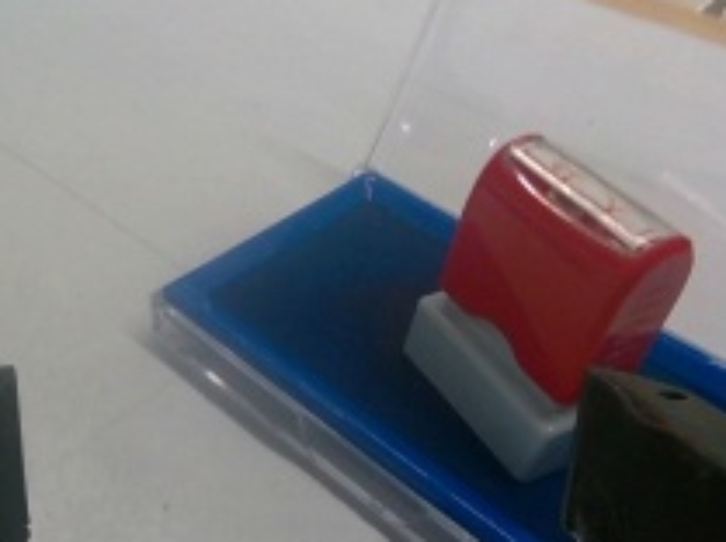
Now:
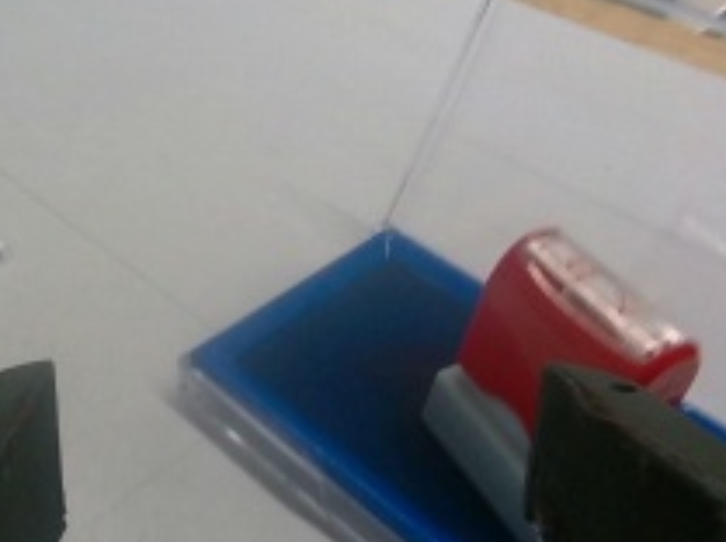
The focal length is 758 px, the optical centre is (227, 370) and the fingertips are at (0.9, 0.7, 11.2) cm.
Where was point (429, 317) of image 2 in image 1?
[410, 254]
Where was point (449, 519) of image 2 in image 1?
[434, 447]
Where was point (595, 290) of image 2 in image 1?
[581, 191]
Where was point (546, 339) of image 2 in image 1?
[532, 248]
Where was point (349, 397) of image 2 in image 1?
[328, 331]
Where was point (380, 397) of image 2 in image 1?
[360, 329]
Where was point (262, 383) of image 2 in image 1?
[238, 321]
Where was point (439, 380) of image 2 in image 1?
[421, 307]
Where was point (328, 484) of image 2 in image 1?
[308, 419]
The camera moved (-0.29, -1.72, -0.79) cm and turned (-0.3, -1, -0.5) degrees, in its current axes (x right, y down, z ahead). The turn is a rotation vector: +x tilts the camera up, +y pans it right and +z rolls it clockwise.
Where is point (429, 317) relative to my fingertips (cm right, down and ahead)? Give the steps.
In image 1: (410, 254)
Lens distortion: small
Corrected for the turn = (410, 254) rotated by (0.3, 1, 0.5) degrees = (425, 251)
Parallax in y = 251 - 317 = -66 px
Pixels from centre = 251 - 370 = -119 px
Depth = (focal length * move down - pixels from centre * move ahead) / parallax = (758 * (-1.72) - (-119) * (-0.79)) / (-66) = (-1303.76 - 94.01) / (-66) = -1397.77 / (-66) = 21.2 cm
Right of the camera = (x - centre x) * depth / focal length = (429 - 227) * 21.2 / 758 = 5.6 cm
Down from the camera = (y - centre y) * depth / focal length = (317 - 370) * 21.2 / 758 = -1.5 cm
From the fingertips = (right, down, depth) - fingertips = (5.6, -1.5, 21.2) - (0.9, 0.7, 11.2) = (4.7, -2.2, 10.0) cm
Would closing now pinch that exact spot? no
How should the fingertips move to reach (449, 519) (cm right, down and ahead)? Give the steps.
In image 1: (434, 447)
Lens distortion: small
Corrected for the turn = (434, 447) rotated by (0.3, 1, 0.5) degrees = (448, 445)
Parallax in y = 445 - 519 = -74 px
Pixels from centre = 445 - 370 = 75 px
Depth = (focal length * move down - pixels from centre * move ahead) / parallax = (758 * (-1.72) - 75 * (-0.79)) / (-74) = (-1303.76 - (-59.25)) / (-74) = -1244.51 / (-74) = 16.8 cm
Right of the camera = (x - centre x) * depth / focal length = (449 - 227) * 16.8 / 758 = 4.9 cm
Down from the camera = (y - centre y) * depth / focal length = (519 - 370) * 16.8 / 758 = 3.3 cm
From the fingertips = (right, down, depth) - fingertips = (4.9, 3.3, 16.8) - (0.9, 0.7, 11.2) = (4.0, 2.6, 5.6) cm
Would closing now pinch that exact spot? no
